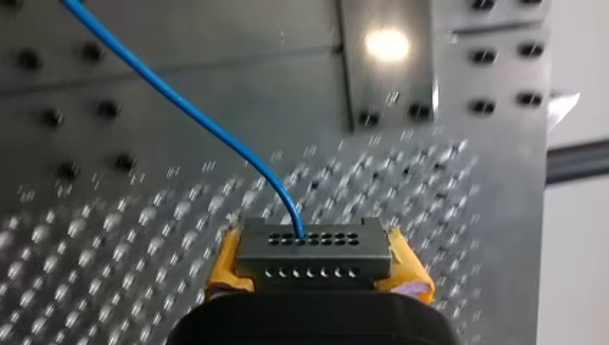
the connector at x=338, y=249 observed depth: 11.6 cm
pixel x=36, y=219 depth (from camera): 24.4 cm
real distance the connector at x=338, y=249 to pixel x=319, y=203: 14.9 cm
